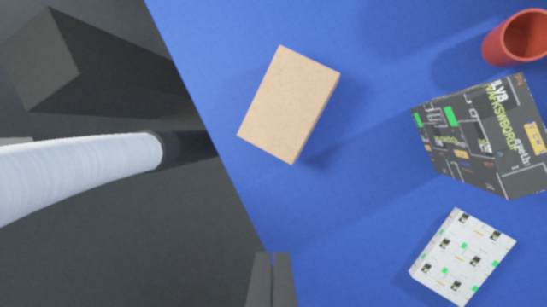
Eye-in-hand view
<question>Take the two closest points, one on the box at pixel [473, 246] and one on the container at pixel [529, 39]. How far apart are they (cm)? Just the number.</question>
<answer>22.8</answer>
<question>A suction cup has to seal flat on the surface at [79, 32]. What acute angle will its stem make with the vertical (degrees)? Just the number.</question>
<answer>90</answer>
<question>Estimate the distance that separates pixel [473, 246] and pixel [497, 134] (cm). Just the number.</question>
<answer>25.3</answer>
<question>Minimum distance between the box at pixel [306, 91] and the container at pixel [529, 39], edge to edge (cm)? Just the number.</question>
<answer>21.5</answer>
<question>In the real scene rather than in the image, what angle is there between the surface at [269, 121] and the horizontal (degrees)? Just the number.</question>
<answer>0</answer>
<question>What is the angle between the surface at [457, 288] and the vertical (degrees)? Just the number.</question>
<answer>90</answer>
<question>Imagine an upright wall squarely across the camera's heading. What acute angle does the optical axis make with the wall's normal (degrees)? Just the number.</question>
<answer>77</answer>
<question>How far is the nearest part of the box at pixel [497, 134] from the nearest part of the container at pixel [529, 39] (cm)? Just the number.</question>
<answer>7.8</answer>
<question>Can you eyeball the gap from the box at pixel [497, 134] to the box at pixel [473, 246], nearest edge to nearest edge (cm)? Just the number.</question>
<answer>6.8</answer>
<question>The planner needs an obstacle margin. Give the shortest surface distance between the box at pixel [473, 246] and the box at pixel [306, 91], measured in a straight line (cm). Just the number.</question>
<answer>26.8</answer>
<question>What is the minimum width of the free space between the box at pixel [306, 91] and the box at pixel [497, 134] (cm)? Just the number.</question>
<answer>12.6</answer>
